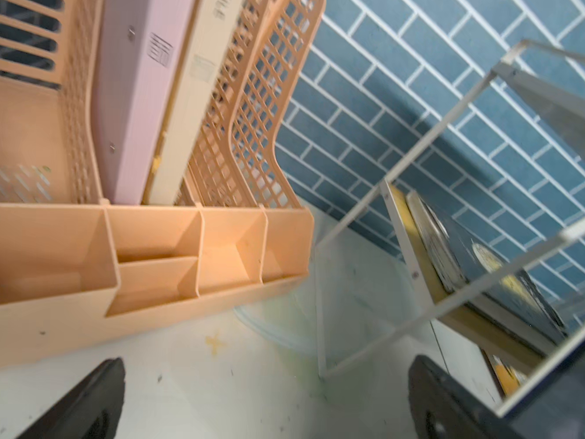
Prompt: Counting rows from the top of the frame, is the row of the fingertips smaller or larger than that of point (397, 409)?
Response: smaller

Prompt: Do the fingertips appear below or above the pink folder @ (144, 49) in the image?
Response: below

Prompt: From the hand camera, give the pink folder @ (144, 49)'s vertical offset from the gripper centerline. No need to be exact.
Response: 8cm up

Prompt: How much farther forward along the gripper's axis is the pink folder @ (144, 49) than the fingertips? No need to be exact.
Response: approximately 12cm

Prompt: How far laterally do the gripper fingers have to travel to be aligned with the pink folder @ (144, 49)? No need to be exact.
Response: 7cm left

